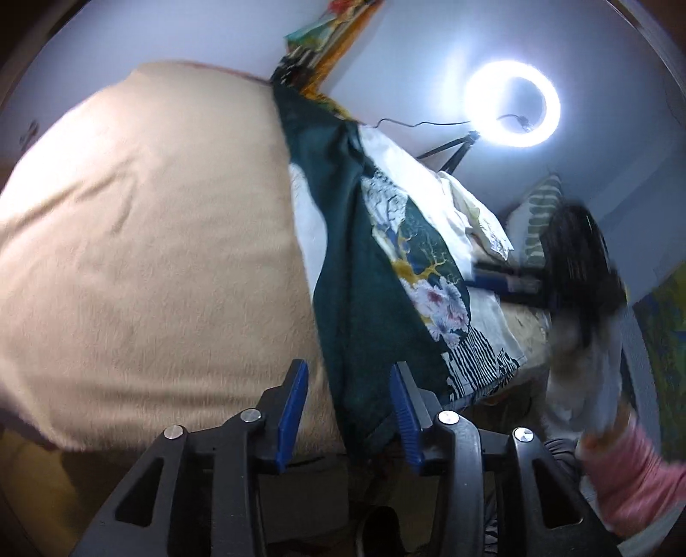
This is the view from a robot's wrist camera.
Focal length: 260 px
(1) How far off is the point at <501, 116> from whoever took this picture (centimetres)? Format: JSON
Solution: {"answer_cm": 48.1}
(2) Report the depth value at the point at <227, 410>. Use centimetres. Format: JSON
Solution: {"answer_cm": 11.6}
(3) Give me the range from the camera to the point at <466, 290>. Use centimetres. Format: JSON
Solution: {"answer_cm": 34.6}
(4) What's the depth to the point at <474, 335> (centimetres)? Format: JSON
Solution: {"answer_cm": 29.8}
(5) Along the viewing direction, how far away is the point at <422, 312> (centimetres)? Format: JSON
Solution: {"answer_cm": 25.3}
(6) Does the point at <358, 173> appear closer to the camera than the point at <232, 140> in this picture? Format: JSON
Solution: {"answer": false}
